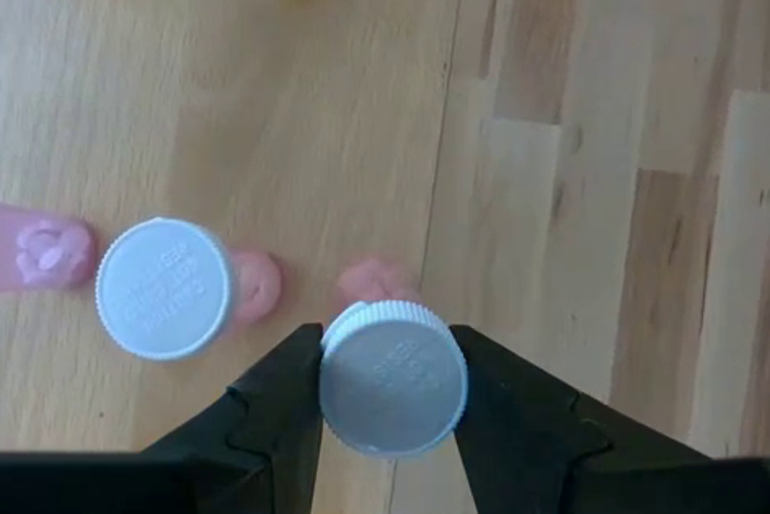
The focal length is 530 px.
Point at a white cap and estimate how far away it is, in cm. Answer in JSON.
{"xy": [395, 379], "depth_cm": 8.7}
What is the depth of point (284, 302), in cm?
15.6
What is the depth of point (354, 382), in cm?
8.7
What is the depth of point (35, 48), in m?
0.165
